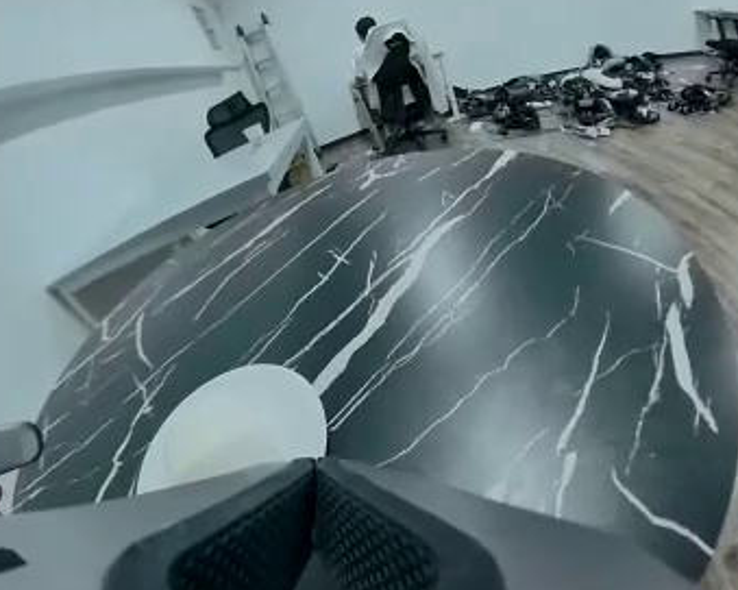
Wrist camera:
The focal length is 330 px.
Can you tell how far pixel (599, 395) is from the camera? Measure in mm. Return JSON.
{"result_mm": 166}

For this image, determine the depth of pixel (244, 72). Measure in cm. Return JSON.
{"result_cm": 339.6}

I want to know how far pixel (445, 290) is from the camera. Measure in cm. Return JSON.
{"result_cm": 27.4}

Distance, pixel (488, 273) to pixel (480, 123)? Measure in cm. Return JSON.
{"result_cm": 337.3}

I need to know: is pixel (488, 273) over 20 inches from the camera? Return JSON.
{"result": false}

